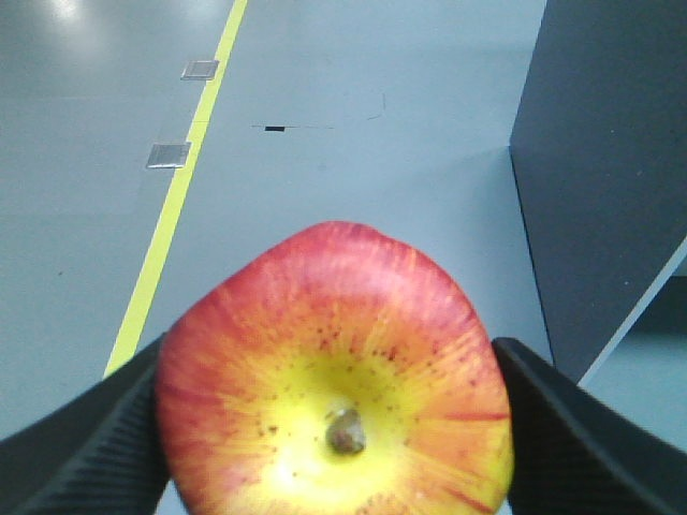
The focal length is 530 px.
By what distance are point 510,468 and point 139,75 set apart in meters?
2.068

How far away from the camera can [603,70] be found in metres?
0.921

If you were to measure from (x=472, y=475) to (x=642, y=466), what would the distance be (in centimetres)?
3.0

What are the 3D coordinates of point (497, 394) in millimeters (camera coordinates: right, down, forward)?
(31, 31, 107)

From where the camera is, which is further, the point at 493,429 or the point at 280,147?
the point at 280,147

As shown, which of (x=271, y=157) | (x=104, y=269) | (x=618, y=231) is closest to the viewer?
(x=618, y=231)

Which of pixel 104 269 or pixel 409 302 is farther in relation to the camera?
pixel 104 269

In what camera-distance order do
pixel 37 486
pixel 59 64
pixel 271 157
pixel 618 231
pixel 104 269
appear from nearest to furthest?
pixel 37 486 < pixel 618 231 < pixel 104 269 < pixel 271 157 < pixel 59 64

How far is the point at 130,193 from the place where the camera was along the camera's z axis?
1.553 metres

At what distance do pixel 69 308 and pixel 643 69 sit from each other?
1304 mm

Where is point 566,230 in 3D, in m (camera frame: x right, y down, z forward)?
(0.463, -0.023, 1.098)

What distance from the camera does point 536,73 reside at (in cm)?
131.3

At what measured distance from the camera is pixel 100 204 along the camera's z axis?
5.026 feet

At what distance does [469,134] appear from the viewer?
162.3cm

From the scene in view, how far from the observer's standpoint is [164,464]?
111 mm

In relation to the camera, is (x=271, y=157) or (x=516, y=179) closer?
(x=516, y=179)

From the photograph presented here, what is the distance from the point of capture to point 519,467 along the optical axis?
114mm

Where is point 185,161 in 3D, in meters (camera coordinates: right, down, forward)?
(-0.478, -0.244, 1.624)

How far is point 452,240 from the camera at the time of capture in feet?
4.513

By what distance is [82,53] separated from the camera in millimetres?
2037

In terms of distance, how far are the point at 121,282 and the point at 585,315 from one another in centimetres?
107.7

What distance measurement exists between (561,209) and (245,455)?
1.143 meters

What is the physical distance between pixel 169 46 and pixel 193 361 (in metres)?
2.162
